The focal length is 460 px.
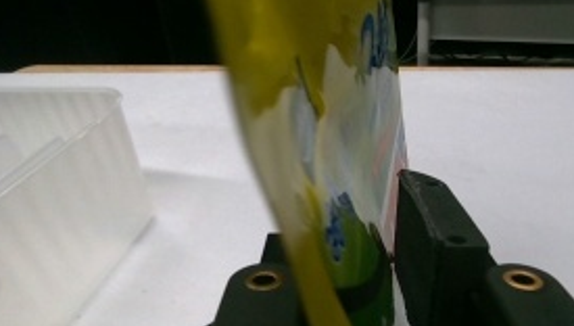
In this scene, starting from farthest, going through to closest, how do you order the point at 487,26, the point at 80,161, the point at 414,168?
the point at 487,26, the point at 414,168, the point at 80,161

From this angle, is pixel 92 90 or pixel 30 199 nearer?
pixel 30 199

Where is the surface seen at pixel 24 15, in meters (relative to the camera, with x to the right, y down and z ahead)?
(-0.753, -0.421, 1.403)

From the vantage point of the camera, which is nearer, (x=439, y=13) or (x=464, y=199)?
(x=464, y=199)

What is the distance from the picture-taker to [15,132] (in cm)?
33.4

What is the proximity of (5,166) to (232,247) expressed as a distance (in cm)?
18.0

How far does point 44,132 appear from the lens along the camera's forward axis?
325 millimetres

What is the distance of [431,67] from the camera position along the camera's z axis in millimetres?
460

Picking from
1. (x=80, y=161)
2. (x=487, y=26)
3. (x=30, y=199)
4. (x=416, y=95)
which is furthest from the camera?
(x=487, y=26)

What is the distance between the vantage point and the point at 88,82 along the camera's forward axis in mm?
585

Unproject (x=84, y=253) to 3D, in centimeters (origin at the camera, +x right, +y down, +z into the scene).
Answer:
(-11.7, 5.3, 27.1)

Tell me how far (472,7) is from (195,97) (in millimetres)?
1362

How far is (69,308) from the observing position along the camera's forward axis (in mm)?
260

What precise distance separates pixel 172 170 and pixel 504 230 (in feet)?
0.837

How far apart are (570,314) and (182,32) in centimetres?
152.8

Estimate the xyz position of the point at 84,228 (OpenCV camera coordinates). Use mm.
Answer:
(-116, 38, 270)

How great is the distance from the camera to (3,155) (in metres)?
0.338

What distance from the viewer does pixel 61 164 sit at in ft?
0.832

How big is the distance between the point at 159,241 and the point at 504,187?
9.16 inches

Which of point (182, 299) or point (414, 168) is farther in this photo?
point (414, 168)

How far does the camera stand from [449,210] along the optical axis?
84 mm

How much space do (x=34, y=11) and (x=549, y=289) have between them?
5.342 ft

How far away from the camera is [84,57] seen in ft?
5.139
